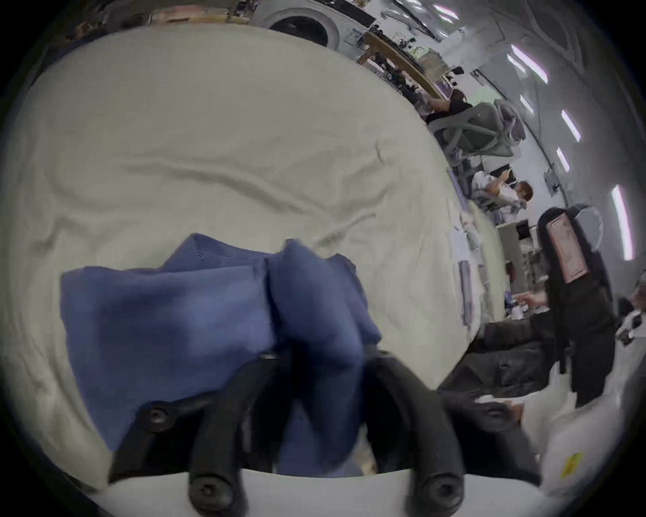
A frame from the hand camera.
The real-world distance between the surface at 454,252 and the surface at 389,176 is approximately 259 mm.
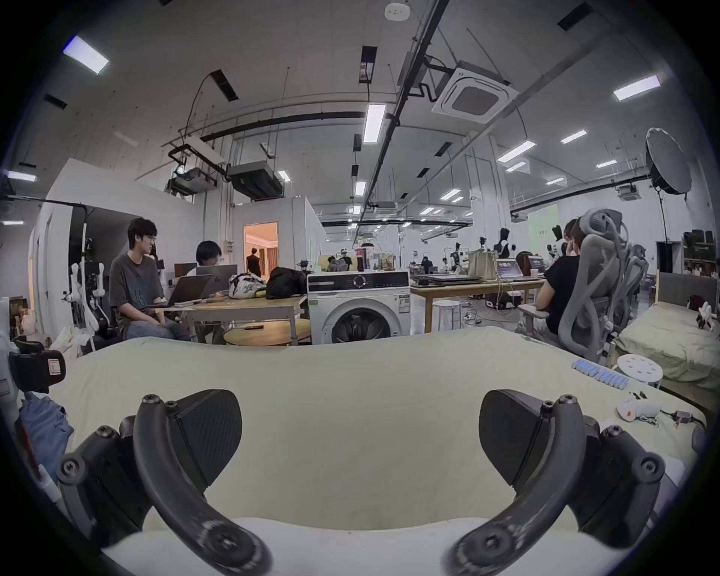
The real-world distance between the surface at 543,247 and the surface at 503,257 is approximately 1290 mm.
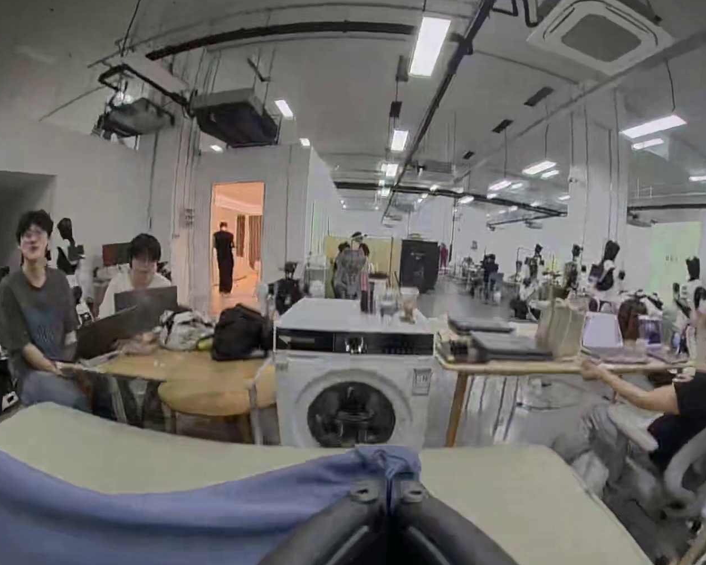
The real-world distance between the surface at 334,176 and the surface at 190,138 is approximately 3821 mm.
